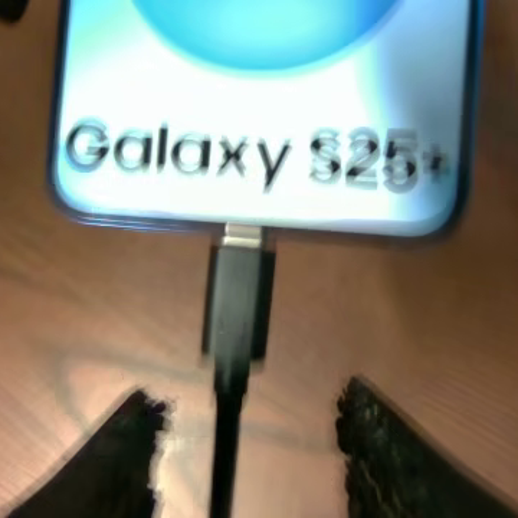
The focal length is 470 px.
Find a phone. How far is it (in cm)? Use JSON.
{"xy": [272, 114], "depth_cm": 7.8}
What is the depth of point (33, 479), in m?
0.286
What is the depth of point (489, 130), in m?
0.284
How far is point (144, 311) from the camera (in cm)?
29.4
